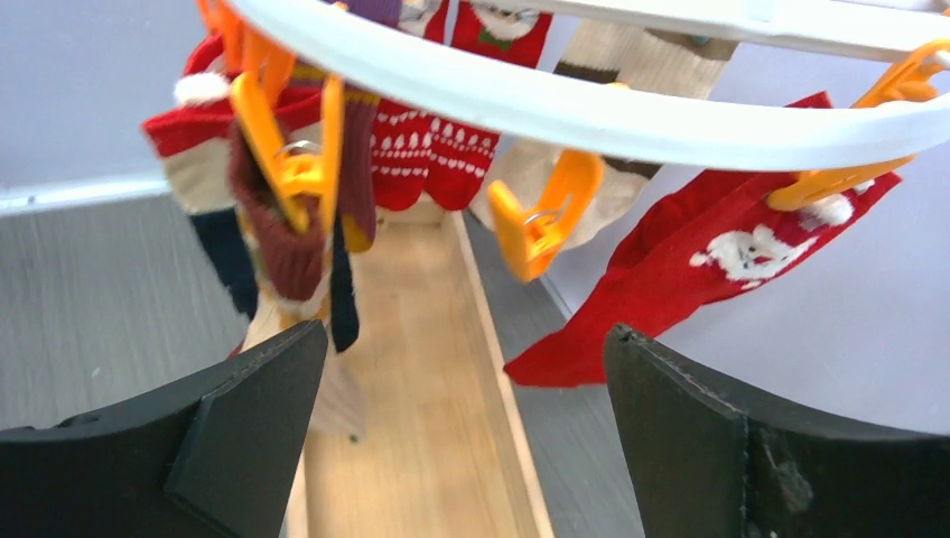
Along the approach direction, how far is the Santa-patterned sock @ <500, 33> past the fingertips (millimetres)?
332 mm
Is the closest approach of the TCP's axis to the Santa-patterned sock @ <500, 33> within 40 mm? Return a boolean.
false
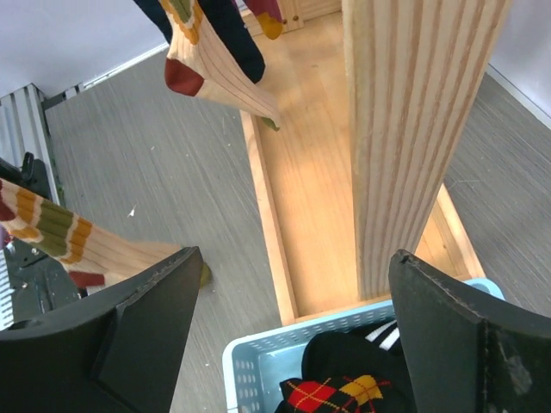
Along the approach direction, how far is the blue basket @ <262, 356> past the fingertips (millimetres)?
74 mm
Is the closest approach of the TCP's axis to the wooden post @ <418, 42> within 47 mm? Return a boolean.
false
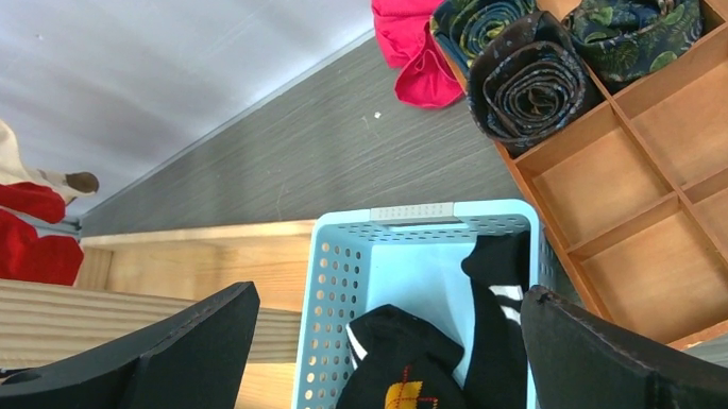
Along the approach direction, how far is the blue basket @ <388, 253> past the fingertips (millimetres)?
208 mm
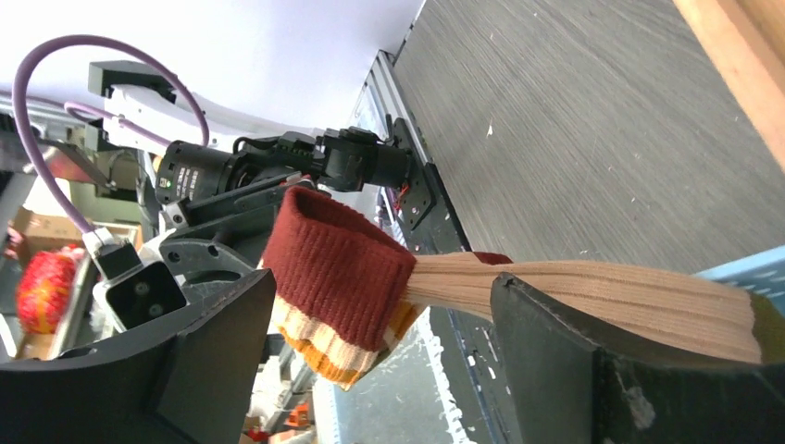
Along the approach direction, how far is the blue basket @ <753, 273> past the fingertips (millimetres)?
12 mm
